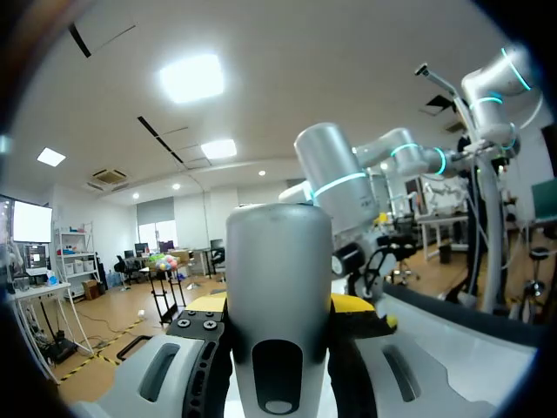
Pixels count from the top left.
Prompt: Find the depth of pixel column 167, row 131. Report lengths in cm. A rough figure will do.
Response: 214 centimetres

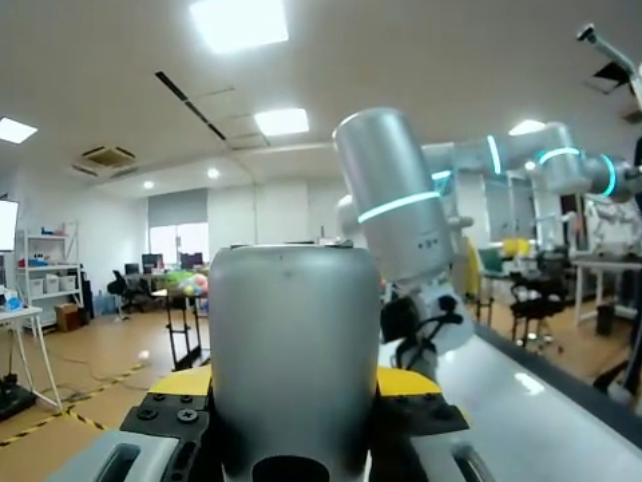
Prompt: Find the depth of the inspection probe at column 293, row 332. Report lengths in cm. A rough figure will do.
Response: 7 centimetres

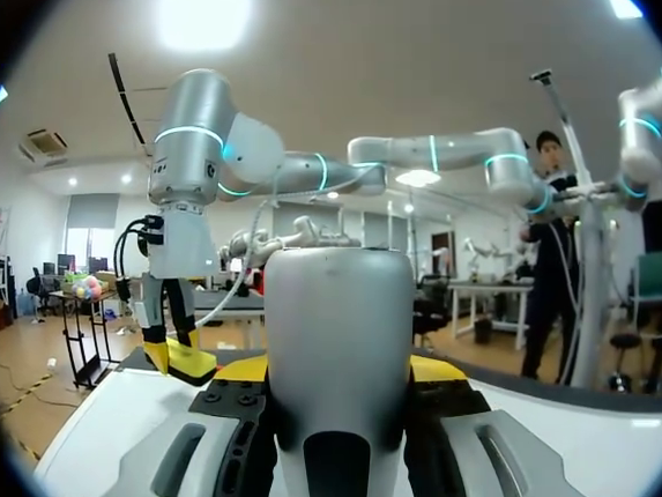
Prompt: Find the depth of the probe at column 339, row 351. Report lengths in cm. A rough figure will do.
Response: 7 centimetres

